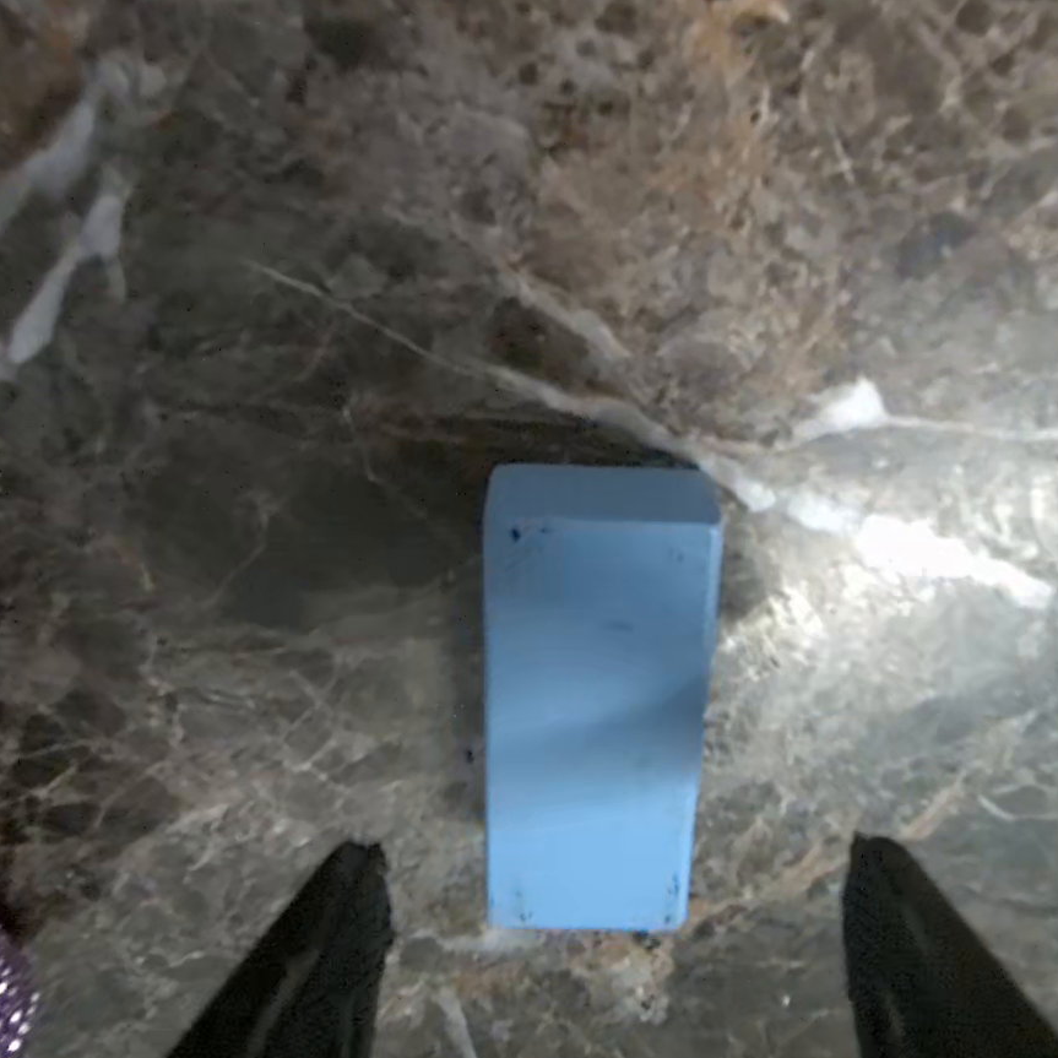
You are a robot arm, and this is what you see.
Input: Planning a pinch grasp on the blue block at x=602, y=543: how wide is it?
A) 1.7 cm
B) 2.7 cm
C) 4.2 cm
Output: B
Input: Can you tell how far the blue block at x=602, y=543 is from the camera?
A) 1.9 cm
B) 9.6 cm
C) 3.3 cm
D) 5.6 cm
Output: B
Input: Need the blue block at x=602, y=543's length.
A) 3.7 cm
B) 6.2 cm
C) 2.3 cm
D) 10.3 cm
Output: B
